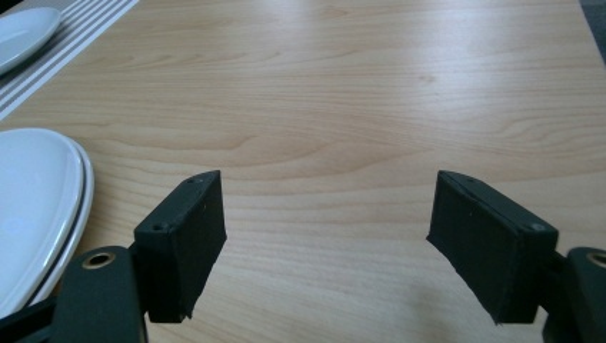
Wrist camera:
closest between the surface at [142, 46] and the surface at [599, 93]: surface at [599, 93]
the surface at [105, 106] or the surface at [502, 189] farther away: surface at [105, 106]
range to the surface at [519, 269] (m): 0.066
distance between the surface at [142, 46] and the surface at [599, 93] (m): 0.385
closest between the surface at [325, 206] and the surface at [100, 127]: surface at [325, 206]
